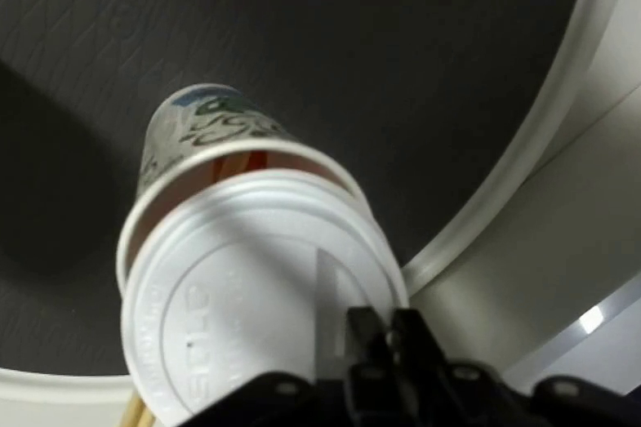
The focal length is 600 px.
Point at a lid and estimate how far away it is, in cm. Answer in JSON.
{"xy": [266, 255], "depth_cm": 16.9}
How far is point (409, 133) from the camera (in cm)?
31.3
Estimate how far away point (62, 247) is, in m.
0.30
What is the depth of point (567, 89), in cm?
31.2
